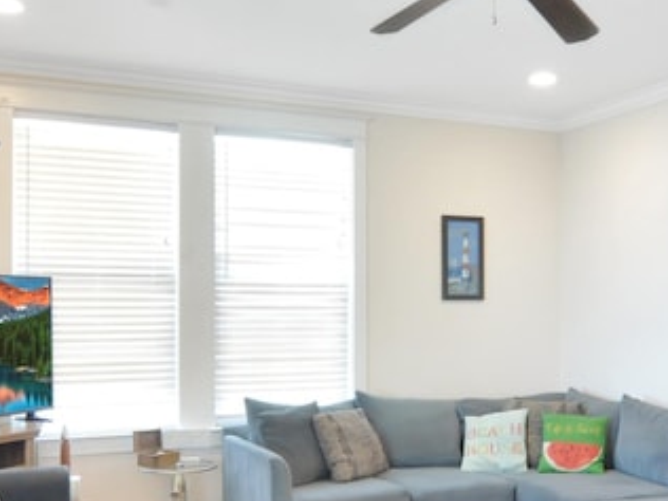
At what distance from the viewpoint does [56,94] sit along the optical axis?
15.7ft

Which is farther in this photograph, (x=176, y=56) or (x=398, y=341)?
(x=398, y=341)

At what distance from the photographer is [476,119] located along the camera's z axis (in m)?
5.67

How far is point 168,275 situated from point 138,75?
1.12 m

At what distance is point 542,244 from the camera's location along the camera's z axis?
19.1ft

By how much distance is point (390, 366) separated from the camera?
5361mm

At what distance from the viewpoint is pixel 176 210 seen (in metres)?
5.04

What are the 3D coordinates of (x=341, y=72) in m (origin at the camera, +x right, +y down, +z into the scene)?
(0.05, -0.98, 4.80)

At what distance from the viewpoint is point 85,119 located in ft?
16.0

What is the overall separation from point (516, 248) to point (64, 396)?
302cm

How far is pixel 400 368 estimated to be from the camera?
5384mm

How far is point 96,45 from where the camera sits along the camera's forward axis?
442 cm

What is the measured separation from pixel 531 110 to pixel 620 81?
0.85m

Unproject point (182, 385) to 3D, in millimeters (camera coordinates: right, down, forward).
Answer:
(-863, 788, 4930)

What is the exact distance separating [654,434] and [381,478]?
1.53 metres

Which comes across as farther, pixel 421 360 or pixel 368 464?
pixel 421 360

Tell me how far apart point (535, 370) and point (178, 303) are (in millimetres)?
2463

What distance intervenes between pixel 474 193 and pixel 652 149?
3.91 feet

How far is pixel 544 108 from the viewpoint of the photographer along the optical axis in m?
5.55

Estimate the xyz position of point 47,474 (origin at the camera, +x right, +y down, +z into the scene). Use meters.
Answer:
(-1.16, 0.92, 3.52)
